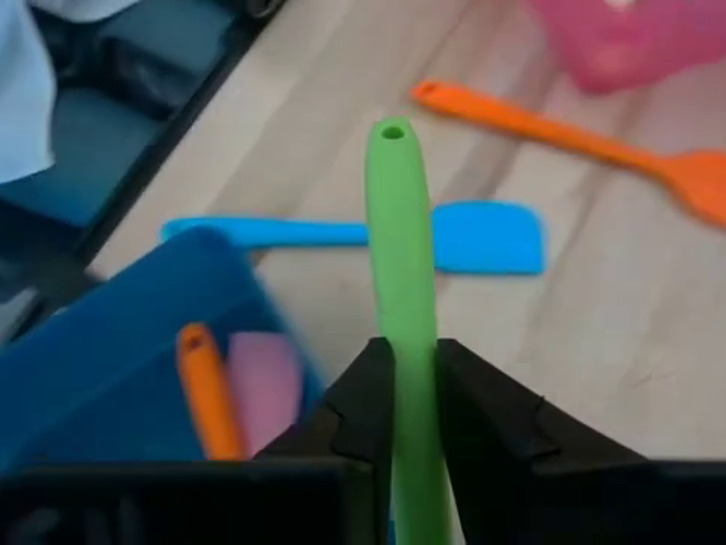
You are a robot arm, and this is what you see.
The image puts the spot at pixel x=315, y=285 at a depth of 0.258 m.
Depth-wise, the spot at pixel x=483, y=247 exceeds the spot at pixel x=449, y=480 by 0.159 m.
With the spot at pixel x=412, y=324 set to zero depth, the spot at pixel x=397, y=103 sits at 0.184 m.
Seen from the camera, the spot at pixel x=18, y=426 lies at a depth of 0.238 m.
The spot at pixel x=586, y=21 appears at a camera distance of 0.263 m.
